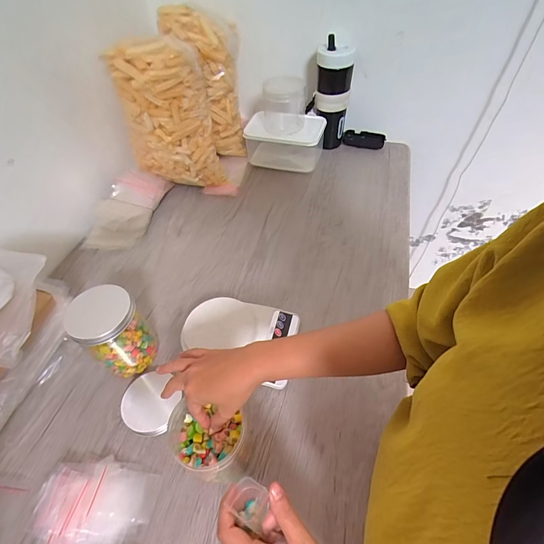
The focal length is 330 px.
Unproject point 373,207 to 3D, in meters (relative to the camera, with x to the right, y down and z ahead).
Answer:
(0.230, -0.146, 0.745)

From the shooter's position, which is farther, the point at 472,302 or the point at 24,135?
the point at 24,135

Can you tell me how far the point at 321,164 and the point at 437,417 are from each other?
70.4 centimetres

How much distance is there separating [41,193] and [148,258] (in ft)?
0.84

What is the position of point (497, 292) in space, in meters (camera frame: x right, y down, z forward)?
(0.157, 0.014, 0.229)

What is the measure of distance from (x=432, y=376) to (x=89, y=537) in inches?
16.59

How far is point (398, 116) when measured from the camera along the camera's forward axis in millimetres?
834

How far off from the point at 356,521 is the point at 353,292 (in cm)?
34.7

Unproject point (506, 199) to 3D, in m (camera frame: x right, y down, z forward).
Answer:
(0.732, -0.226, 1.031)

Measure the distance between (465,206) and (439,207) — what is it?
0.255ft

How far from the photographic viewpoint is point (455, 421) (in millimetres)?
216

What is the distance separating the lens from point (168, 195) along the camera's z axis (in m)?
0.80

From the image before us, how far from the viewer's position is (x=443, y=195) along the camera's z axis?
1062 millimetres

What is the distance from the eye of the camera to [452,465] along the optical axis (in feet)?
0.69

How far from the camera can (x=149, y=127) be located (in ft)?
2.23

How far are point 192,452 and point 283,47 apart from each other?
104.9 cm

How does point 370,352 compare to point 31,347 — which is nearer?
point 370,352

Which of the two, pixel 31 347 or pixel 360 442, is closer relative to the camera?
pixel 360 442

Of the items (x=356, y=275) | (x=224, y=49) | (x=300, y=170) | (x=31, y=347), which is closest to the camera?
(x=31, y=347)

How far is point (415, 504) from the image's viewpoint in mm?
237

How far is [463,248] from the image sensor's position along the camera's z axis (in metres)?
1.21

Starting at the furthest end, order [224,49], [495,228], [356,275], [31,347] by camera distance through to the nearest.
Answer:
1. [495,228]
2. [224,49]
3. [356,275]
4. [31,347]

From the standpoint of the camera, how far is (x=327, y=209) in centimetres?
75.6
